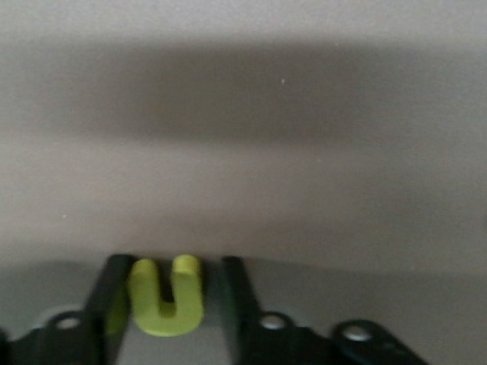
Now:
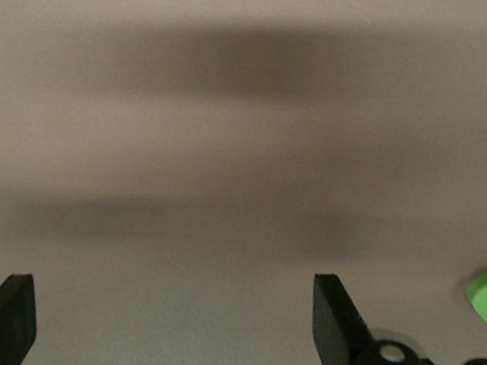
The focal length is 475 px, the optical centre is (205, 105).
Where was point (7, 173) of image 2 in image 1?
out of view
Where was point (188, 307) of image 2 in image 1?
out of view
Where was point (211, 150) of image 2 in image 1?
[73, 250]
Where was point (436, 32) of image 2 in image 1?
[377, 99]
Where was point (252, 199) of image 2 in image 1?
[131, 317]
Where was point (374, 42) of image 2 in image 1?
[291, 110]
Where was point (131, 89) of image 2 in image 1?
out of view
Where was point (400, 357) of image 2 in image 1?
on the gripper
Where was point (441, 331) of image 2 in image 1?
out of view
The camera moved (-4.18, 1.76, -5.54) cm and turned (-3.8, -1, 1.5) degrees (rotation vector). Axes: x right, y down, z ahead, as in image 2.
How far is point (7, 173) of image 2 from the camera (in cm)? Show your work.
Same point in image 1: out of view, so can't triangulate
Depth ≈ 22.0 cm
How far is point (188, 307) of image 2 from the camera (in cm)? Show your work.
Same point in image 1: out of view, so can't triangulate
Depth ≈ 23.7 cm
